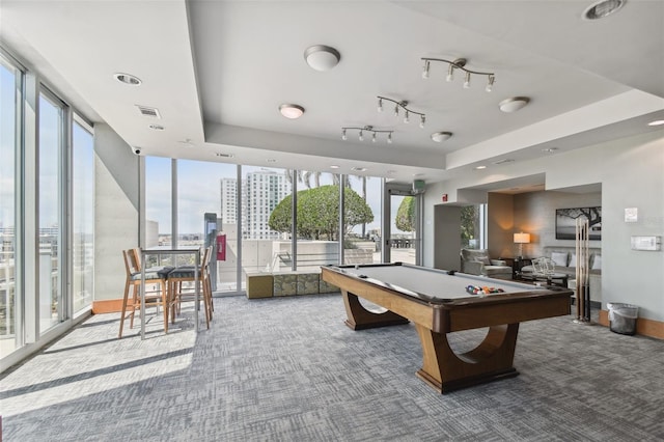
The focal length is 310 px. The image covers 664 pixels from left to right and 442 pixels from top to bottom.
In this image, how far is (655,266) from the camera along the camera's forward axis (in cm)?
371

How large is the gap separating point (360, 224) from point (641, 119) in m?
5.05

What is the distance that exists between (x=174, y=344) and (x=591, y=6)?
435 centimetres

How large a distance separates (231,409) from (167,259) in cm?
412

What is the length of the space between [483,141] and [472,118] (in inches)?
44.8

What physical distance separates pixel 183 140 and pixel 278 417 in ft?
11.3

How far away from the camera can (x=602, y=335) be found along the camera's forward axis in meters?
3.77

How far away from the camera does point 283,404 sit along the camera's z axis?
7.36 ft

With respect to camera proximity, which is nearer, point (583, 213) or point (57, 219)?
point (57, 219)

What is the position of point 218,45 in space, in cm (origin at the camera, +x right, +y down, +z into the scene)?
(-85, -132, 231)

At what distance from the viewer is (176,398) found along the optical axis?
7.57 ft

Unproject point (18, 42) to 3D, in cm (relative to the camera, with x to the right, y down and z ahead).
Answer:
(-277, -158, 272)

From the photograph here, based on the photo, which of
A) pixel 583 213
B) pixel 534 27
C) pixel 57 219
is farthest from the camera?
pixel 583 213

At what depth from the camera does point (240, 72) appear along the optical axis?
2729 mm

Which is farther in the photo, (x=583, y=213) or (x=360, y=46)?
(x=583, y=213)

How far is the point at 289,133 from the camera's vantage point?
175 inches

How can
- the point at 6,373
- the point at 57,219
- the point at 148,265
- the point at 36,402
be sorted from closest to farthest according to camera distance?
the point at 36,402, the point at 6,373, the point at 57,219, the point at 148,265

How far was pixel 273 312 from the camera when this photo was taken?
4746mm

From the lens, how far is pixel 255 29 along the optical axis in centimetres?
214

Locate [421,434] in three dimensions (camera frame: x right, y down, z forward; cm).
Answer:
(56, 133, 192)

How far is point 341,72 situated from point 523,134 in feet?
9.64

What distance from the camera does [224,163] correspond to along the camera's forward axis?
18.7 feet

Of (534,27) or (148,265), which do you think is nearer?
(534,27)
